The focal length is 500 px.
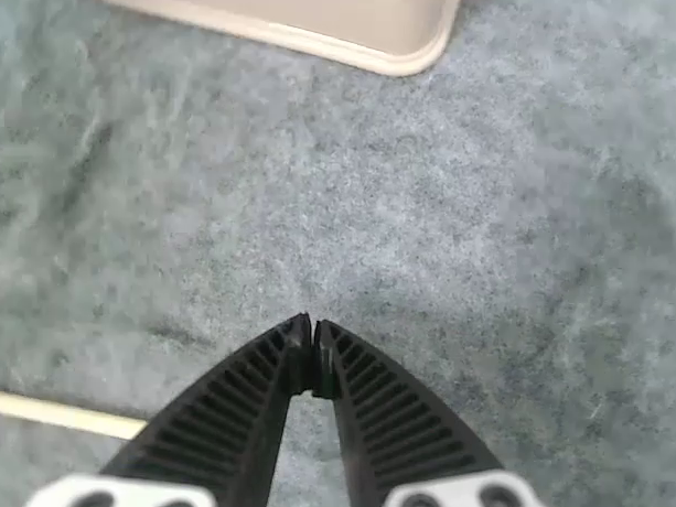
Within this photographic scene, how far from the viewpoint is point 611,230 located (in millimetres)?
161

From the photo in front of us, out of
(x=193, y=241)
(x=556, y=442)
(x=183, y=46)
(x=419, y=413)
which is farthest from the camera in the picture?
(x=183, y=46)

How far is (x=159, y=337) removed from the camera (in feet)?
0.521

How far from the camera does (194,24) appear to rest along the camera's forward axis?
0.626 feet

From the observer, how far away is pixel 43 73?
190mm

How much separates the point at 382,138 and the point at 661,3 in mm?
120

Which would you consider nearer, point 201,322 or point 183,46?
point 201,322

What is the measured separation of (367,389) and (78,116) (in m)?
0.150

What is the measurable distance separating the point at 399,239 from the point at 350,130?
0.144 feet

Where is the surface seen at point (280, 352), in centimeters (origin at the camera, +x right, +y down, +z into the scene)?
(-1.3, 2.2, 11.3)

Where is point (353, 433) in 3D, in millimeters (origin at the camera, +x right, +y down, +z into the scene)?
(3, 33, 91)

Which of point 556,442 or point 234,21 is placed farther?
point 234,21

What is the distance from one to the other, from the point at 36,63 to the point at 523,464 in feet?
0.720

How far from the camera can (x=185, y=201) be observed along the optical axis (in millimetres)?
172

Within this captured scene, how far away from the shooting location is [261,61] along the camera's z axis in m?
0.186

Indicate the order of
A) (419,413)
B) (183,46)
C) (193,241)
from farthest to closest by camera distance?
(183,46) → (193,241) → (419,413)

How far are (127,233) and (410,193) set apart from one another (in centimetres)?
9.7

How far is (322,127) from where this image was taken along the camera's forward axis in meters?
0.178

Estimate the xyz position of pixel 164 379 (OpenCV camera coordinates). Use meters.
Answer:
(-0.053, 0.039, 0.155)

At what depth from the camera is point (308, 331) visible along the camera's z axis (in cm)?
12.6

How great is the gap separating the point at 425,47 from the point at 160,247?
4.55 inches

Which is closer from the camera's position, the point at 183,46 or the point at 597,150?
the point at 597,150

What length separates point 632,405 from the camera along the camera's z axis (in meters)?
0.145
